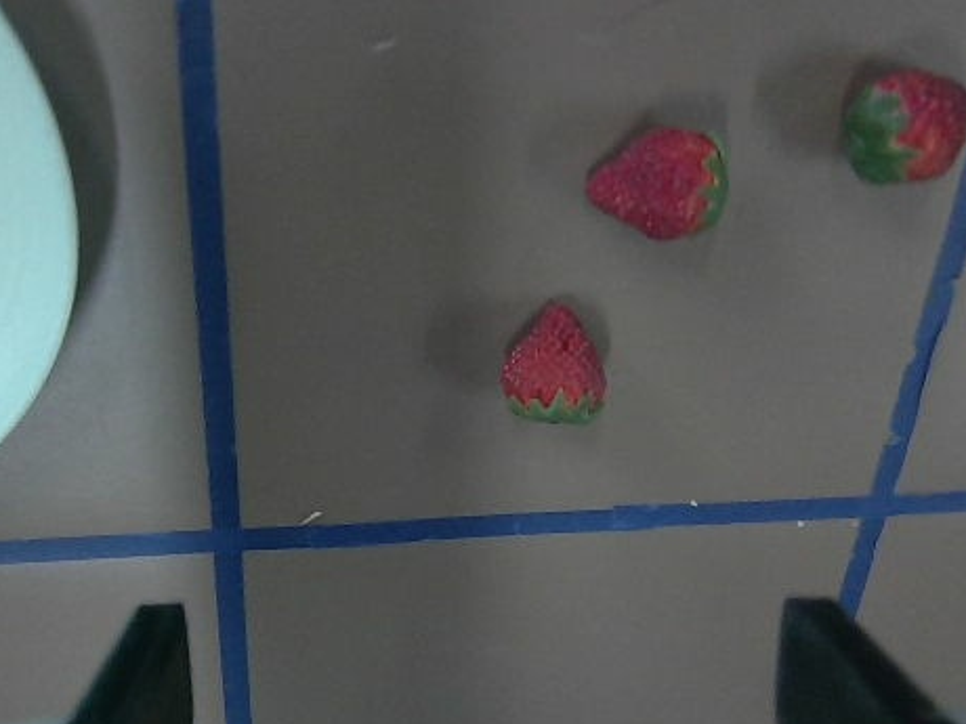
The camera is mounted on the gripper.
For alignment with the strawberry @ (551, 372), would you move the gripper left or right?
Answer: right
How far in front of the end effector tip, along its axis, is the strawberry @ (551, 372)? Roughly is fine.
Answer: 0.14 m
